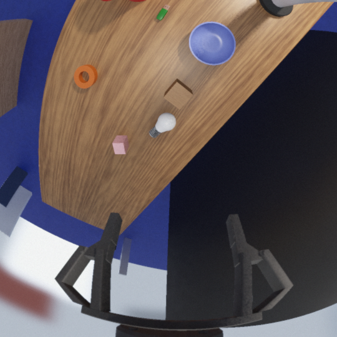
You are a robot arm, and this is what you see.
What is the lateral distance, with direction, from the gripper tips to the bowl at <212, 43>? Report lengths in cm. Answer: 7.6 cm to the right
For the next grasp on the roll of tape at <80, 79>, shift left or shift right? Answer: left
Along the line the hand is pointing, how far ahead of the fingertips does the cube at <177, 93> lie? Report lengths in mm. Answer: approximately 295 mm
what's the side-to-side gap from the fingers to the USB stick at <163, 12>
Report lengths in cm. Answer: 3.3 cm to the left
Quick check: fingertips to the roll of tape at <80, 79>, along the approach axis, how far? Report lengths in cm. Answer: approximately 32.7 cm
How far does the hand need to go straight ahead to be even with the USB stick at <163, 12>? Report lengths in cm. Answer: approximately 33.2 cm
